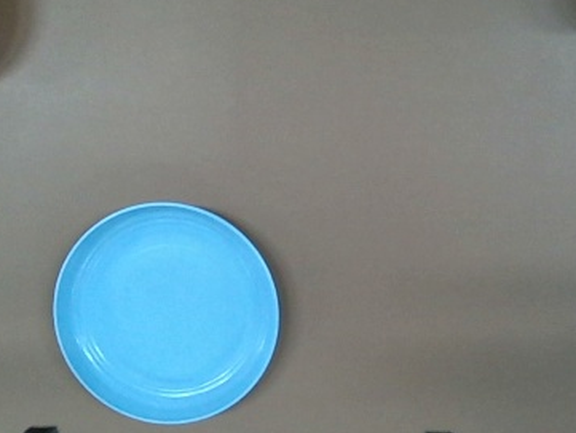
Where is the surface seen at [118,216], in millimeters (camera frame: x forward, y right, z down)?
(534, -146, 0)

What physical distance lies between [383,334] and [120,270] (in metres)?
0.244

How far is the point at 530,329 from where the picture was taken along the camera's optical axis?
554 mm

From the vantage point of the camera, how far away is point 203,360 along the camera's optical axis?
0.560 meters

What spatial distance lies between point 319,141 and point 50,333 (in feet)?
0.994

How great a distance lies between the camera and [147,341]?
0.560 metres

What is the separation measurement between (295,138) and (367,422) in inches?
10.56

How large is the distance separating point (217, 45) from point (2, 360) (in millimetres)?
350

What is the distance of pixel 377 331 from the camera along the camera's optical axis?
0.558 metres

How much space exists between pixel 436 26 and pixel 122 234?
0.326m

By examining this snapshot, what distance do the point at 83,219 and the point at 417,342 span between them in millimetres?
321

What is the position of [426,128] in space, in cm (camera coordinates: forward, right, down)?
(53.8, 12.1, -7.6)

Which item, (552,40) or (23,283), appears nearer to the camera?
(552,40)

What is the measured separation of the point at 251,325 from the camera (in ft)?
1.812

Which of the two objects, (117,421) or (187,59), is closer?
(187,59)

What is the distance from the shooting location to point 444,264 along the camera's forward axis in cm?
55.0

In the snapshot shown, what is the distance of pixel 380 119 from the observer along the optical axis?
538 mm

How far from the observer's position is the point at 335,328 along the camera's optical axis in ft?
1.834

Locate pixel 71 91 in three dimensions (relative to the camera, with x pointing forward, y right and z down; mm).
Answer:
(542, -191, -109)

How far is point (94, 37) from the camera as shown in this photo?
0.537m

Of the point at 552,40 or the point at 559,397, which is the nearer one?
the point at 552,40
